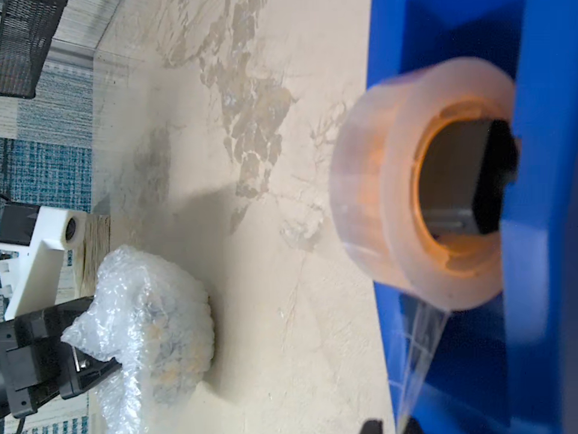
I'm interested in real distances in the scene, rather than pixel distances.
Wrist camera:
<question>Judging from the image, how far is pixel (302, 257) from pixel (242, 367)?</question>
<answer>108 millimetres</answer>
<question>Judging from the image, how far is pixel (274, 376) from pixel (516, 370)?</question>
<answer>215 millimetres</answer>
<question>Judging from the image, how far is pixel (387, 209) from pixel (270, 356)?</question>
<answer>220 millimetres</answer>
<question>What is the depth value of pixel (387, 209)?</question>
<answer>76 millimetres</answer>
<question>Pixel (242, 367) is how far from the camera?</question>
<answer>310 millimetres</answer>
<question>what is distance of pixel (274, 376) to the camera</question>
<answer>271 millimetres</answer>
